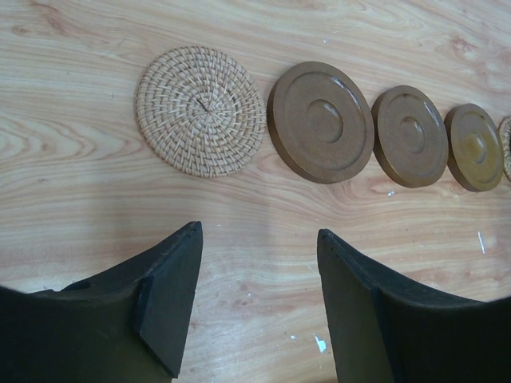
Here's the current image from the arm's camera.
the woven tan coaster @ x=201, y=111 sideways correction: 0.045 m to the left
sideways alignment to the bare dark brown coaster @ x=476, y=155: 0.260 m to the right
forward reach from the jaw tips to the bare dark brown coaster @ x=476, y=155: 0.203 m
